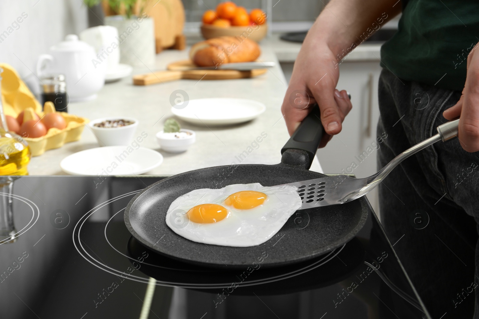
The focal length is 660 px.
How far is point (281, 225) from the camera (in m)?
0.674
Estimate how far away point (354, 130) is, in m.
1.761
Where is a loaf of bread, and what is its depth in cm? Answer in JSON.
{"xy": [224, 51], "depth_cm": 155.9}
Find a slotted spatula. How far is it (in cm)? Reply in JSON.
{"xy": [366, 184], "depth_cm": 69.0}
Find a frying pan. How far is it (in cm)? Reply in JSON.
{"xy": [281, 245], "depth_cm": 65.7}
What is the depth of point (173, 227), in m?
0.679
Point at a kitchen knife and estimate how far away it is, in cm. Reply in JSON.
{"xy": [239, 66], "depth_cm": 150.4}
